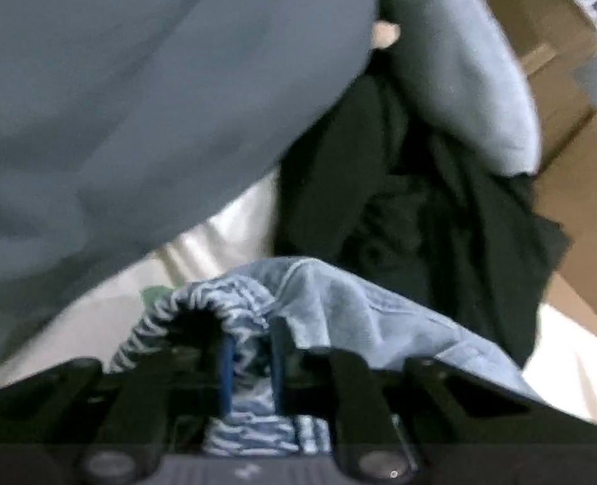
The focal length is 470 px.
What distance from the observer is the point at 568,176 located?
53.4cm

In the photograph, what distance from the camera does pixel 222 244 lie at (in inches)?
9.94

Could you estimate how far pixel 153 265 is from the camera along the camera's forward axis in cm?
24.7

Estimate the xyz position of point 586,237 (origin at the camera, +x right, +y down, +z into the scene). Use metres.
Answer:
(0.392, -0.003, 0.545)

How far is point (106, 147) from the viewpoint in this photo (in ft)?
0.515

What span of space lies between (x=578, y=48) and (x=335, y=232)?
1.375ft

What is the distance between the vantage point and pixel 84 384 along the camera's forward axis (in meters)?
0.085

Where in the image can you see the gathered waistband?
[215, 310]

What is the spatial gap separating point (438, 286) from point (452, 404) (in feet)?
0.642

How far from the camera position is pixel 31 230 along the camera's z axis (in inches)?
5.77

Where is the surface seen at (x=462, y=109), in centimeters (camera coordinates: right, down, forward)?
(11.0, -8.6, 28.8)

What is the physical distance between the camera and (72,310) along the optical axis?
21.4 cm

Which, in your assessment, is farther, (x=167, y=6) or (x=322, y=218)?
(x=322, y=218)

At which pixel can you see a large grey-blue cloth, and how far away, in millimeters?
[34, 29], 110 millimeters

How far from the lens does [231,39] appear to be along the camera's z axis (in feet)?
0.597

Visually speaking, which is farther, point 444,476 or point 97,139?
point 97,139

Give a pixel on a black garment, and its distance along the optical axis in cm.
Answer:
(415,204), 28.3 cm

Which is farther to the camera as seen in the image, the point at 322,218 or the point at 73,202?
the point at 322,218

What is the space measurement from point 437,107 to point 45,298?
0.259m

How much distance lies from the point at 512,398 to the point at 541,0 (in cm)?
50.8
